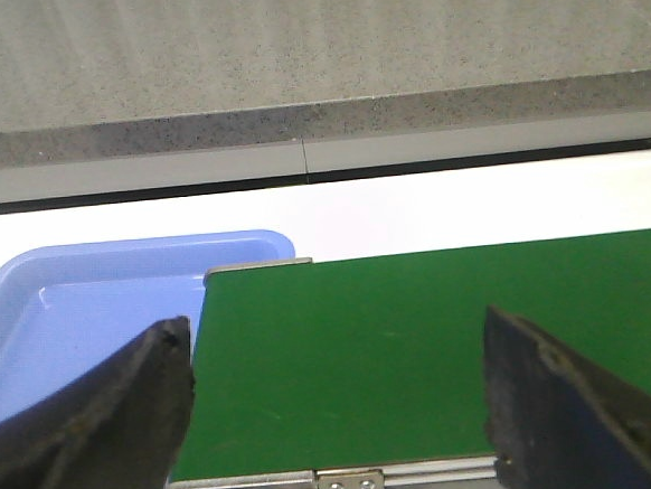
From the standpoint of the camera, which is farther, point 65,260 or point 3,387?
point 65,260

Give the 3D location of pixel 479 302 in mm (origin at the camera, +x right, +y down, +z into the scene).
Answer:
(99, 37, 354)

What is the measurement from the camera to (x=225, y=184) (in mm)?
588

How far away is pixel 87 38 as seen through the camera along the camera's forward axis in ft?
2.259

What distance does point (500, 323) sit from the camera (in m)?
0.113

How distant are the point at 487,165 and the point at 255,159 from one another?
0.243m

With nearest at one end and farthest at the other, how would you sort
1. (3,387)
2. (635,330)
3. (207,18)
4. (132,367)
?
(132,367), (635,330), (3,387), (207,18)

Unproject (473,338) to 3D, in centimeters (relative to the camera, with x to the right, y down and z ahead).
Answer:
(9.0, 5.7, 33.5)

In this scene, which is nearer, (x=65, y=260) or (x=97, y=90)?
(x=65, y=260)

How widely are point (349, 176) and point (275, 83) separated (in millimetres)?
123

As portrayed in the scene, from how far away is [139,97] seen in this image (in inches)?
21.86

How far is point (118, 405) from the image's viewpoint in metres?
0.089

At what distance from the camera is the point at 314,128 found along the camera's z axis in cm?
53.4

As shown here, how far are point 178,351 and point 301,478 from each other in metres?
0.196

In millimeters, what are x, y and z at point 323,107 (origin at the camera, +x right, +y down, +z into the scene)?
(-2, -130, 519)

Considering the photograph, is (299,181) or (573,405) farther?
(299,181)

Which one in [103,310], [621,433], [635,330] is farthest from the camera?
[103,310]

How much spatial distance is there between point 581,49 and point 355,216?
27.9 cm

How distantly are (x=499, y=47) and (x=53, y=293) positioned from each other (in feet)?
1.609

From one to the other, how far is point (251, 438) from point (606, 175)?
43.0 centimetres

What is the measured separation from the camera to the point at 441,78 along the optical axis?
524 mm

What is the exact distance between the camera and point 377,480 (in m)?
0.282

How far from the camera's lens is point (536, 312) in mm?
343
